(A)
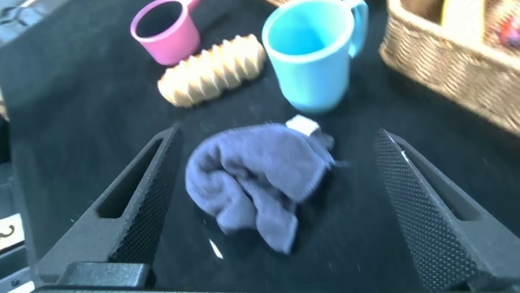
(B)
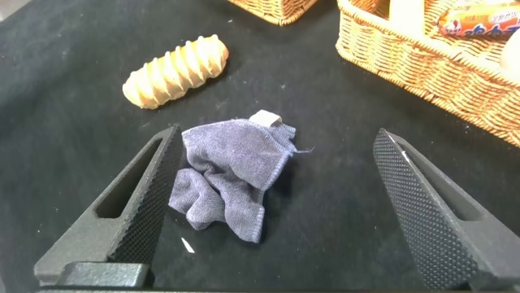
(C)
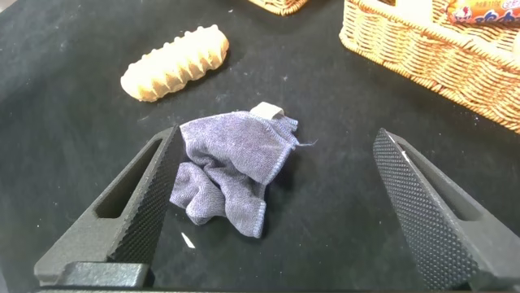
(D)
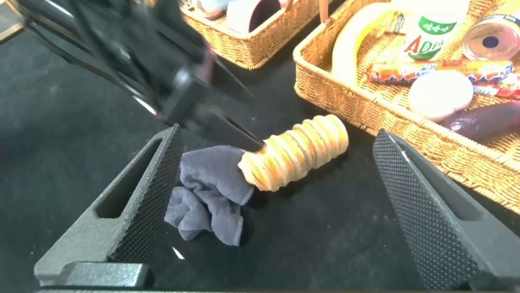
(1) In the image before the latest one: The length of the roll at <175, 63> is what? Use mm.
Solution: Based on the photo, the length of the roll at <175, 63> is estimated at 145 millimetres.
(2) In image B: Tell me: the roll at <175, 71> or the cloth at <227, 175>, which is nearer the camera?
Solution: Between the roll at <175, 71> and the cloth at <227, 175>, the one more in the foreground is the cloth.
